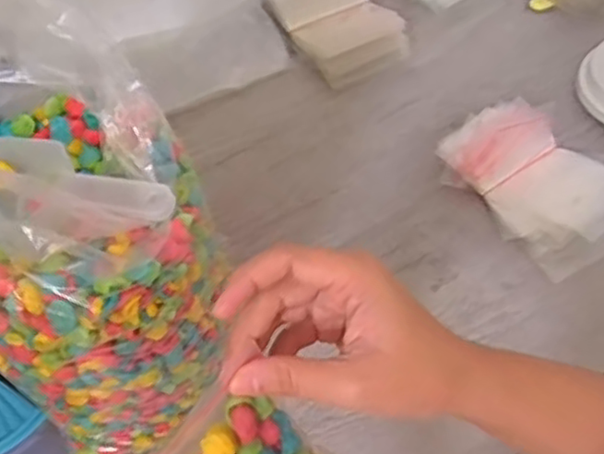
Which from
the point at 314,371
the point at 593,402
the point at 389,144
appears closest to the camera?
the point at 314,371

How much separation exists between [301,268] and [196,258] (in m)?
0.143

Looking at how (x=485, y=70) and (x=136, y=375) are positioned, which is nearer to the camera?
(x=136, y=375)

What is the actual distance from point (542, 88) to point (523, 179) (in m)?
0.137

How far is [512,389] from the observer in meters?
0.294

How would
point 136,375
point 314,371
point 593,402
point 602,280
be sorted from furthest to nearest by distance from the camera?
1. point 602,280
2. point 136,375
3. point 593,402
4. point 314,371

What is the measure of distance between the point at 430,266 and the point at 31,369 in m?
0.373

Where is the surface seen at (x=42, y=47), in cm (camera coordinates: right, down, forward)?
(-13.4, -9.3, 35.6)

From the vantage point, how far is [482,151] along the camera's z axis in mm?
620

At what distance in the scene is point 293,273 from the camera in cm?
27.3

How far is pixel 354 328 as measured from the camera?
0.278 m

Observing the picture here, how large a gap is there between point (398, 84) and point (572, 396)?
49.8 centimetres

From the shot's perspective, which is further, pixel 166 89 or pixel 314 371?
pixel 166 89

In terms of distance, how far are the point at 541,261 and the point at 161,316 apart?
1.239 feet

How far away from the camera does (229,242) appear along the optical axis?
663 mm

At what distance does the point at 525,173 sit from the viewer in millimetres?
641

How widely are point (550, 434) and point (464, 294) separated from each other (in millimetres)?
300

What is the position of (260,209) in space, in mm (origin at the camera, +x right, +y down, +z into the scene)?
(-42, -17, 683)

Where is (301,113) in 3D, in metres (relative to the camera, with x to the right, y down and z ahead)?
(0.000, -0.126, 0.749)

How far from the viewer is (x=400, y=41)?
763 mm

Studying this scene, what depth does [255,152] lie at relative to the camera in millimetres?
739

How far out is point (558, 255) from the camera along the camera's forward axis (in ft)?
1.992

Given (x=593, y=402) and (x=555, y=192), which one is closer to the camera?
(x=593, y=402)
